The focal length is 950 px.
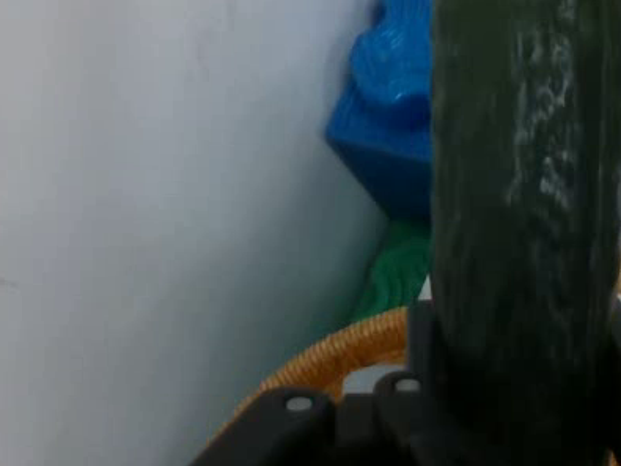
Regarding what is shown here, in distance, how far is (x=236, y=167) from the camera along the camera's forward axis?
607 millimetres

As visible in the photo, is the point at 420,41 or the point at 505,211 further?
the point at 420,41

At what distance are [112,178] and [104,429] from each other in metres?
0.154

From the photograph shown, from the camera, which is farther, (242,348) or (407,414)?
(242,348)

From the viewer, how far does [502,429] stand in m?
0.153

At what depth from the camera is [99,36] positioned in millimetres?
478

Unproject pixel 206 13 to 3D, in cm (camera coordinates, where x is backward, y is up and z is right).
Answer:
(-54.0, 12.3, -5.8)

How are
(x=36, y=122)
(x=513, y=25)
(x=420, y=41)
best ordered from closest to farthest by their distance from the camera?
(x=513, y=25) → (x=36, y=122) → (x=420, y=41)

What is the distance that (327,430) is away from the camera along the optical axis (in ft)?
0.473

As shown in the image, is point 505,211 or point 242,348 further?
point 242,348

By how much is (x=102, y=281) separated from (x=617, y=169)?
41.7cm

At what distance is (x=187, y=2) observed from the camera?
0.526 metres

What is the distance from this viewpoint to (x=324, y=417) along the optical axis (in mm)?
143

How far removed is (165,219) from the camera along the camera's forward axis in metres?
0.560

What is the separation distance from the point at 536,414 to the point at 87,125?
37.6 cm

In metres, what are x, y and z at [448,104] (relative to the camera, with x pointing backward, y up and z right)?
(-0.147, 0.020, 0.022)

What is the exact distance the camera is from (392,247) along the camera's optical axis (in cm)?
81.7

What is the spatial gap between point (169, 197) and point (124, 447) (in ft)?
0.519

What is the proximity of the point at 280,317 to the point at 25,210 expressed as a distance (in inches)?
11.12

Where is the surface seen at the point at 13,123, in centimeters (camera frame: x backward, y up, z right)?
(-44.7, 5.0, -13.6)

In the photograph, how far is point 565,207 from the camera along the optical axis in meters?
0.143

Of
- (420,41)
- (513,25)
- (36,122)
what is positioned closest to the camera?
(513,25)

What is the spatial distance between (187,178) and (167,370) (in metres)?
0.127
